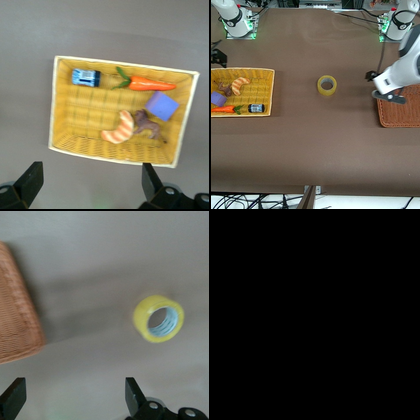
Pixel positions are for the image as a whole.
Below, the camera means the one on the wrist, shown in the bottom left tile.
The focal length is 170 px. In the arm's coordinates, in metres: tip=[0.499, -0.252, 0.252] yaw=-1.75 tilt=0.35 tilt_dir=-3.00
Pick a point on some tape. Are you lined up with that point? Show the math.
Tape: at (159, 319)
Spot straight below the gripper: (69, 301)
Gap right in the picture ≈ 0.231 m
Gap up in the picture ≈ -0.066 m
Picture right, in the arm's axes = (cos(yaw), sin(yaw)) = (cos(-1.75), sin(-1.75)) = (-0.178, -0.984)
Picture up, in the arm's axes = (-sin(yaw), cos(yaw)) = (0.984, -0.178)
Move = gap right × picture right + gap up × picture up = 0.231 × (-0.178, -0.984) + (-0.066) × (0.984, -0.178) = (-0.106, -0.216) m
Target = tip + move = (0.499, -0.252) + (-0.106, -0.216) = (0.393, -0.468) m
Distance to move = √((-0.106)² + (-0.216)²) = 0.241 m
Lined up (within 0.02 m)? 0.241 ≥ 0.02, so no
